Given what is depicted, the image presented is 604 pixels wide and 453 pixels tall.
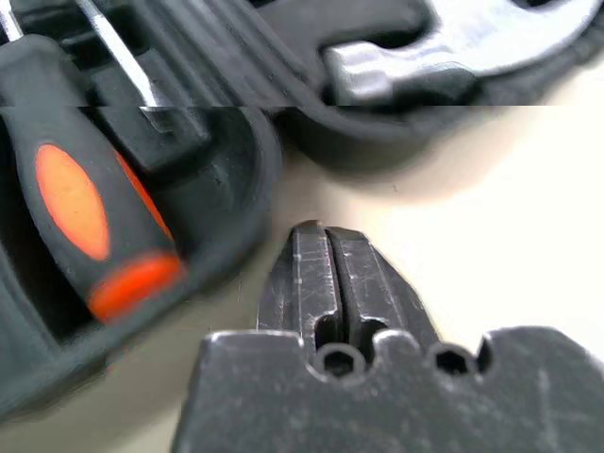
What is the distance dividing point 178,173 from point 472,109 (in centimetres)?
8.7

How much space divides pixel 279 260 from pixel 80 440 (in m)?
0.06

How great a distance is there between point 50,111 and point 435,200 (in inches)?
4.27

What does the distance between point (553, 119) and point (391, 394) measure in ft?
0.39

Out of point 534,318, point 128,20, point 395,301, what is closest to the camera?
point 395,301

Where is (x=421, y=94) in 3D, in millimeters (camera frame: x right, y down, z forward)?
(35, -37, 103)

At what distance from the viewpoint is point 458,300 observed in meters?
0.10

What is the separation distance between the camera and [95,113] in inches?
4.03

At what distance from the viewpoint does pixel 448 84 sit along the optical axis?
103mm

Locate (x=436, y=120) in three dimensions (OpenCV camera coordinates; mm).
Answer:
(39, -30, 104)

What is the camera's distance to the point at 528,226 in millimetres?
107

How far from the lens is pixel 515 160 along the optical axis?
0.12 meters

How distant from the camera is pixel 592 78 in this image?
125mm

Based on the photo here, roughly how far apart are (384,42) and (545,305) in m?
0.09

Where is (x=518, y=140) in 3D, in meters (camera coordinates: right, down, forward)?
(0.071, -0.027, 0.118)

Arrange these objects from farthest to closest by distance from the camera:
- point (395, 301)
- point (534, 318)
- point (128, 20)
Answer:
point (128, 20) → point (534, 318) → point (395, 301)

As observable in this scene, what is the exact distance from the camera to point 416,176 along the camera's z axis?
0.376 feet

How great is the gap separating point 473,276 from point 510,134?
2.01 inches

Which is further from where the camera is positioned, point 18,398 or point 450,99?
point 450,99

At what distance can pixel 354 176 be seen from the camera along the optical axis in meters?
0.12

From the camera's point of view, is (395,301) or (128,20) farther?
(128,20)

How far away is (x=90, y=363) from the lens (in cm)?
7.2

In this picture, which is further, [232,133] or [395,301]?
[232,133]
